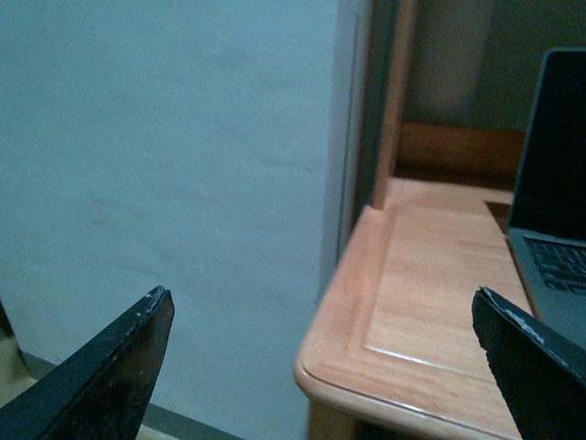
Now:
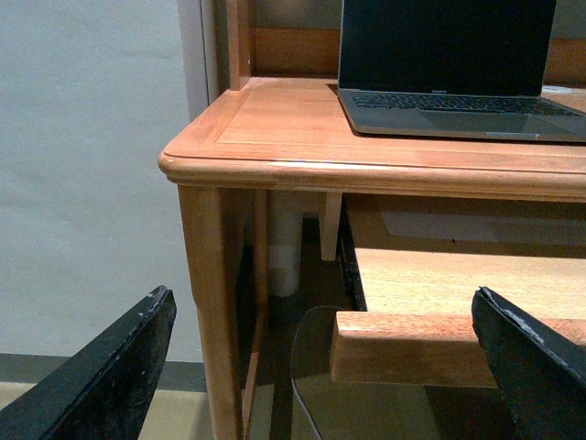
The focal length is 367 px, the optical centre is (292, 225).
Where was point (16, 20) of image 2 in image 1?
[177, 125]
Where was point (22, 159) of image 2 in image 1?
[161, 239]
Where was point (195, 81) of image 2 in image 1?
[335, 191]
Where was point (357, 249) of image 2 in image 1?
out of view
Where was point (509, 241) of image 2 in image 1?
out of view
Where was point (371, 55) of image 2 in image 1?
[560, 194]
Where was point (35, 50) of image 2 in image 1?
[188, 151]
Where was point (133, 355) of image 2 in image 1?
on the gripper
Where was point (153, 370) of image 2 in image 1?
on the gripper
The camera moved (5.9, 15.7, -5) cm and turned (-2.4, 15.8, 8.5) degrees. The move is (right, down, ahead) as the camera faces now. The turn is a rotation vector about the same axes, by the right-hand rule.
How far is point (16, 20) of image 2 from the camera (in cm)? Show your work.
Same point in image 1: (177, 125)
Lens distortion: small
Corrected for the turn = (177, 125) rotated by (2.4, -15.8, -8.5) degrees = (32, 122)
Shift in y = 122 − 20 = 102 px
Pixels from centre = 122 − 225 = -103 px
Depth = (focal length × move down − pixels from centre × move ahead) / shift = (367 × 15.7 − (-103) × (-5)) / 102 = (5761.9 − 515) / 102 = 5246.9 / 102 = 51.4 cm
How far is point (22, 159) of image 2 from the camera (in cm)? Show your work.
Same point in image 1: (161, 239)
Lens distortion: small
Corrected for the turn = (161, 239) rotated by (2.4, -15.8, -8.5) degrees = (35, 255)
Shift in y = 255 − 159 = 96 px
Pixels from centre = 255 − 225 = 30 px
Depth = (focal length × move down − pixels from centre × move ahead) / shift = (367 × 15.7 − 30 × (-5)) / 96 = (5761.9 − (-150)) / 96 = 5911.9 / 96 = 61.6 cm
